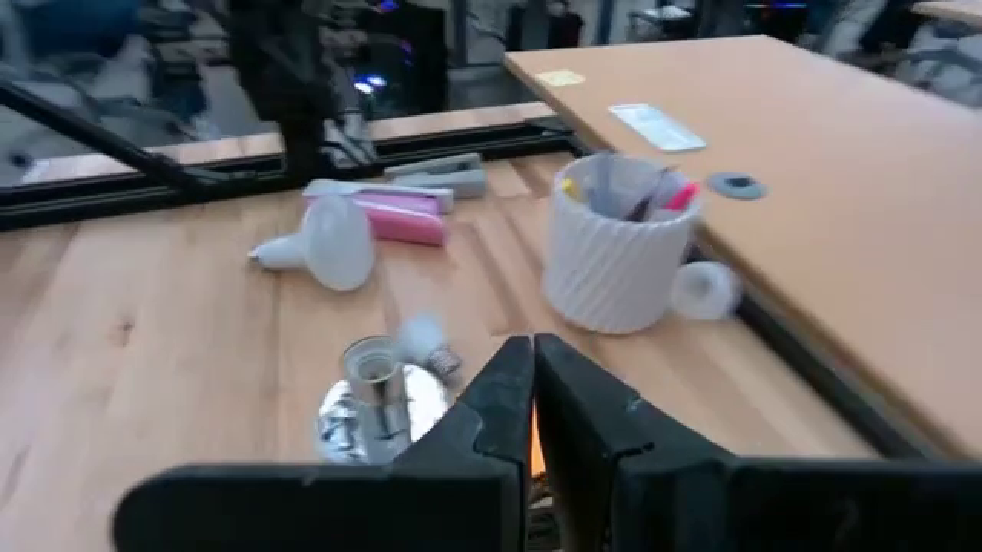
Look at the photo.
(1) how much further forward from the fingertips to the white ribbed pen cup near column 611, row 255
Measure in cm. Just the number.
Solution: 27.1
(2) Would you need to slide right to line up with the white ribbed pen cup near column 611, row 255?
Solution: Yes.
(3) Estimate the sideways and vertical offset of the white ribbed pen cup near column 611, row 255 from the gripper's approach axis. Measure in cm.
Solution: right: 8.2, down: 6.6
